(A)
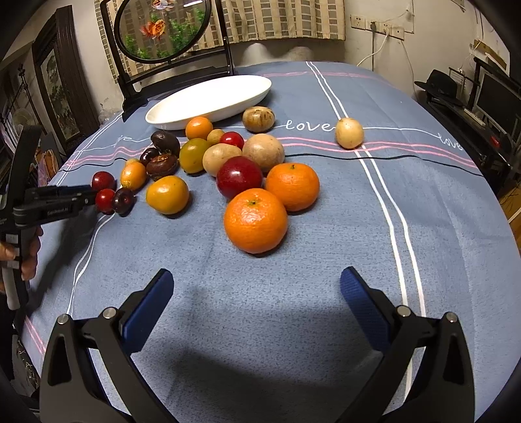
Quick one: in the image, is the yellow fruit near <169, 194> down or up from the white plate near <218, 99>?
down
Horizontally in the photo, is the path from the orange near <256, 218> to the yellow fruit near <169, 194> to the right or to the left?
left
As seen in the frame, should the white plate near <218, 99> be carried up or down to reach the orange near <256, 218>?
down
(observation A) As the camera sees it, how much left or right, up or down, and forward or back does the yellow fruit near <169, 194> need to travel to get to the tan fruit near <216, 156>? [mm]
right 39, up 38 and forward 18
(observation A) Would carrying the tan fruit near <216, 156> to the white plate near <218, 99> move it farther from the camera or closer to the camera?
farther
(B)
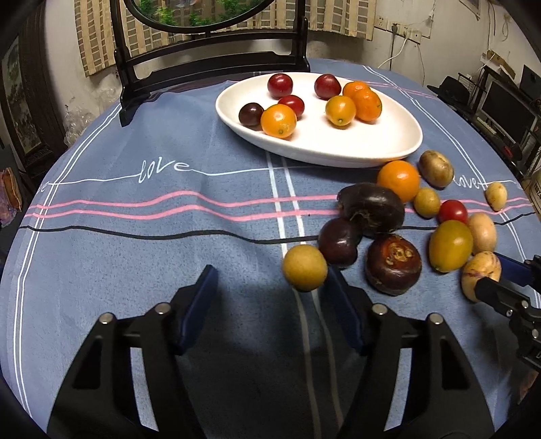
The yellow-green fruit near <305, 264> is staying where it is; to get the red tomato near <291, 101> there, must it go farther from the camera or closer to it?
closer
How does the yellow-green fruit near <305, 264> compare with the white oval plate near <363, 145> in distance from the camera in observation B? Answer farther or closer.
closer
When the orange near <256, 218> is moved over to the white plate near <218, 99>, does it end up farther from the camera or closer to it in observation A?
farther
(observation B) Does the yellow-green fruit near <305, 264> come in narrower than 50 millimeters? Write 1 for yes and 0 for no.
1
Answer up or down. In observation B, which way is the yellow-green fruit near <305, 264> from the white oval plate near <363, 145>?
down
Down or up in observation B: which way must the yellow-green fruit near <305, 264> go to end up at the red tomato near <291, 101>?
up
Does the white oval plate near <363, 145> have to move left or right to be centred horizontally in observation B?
left
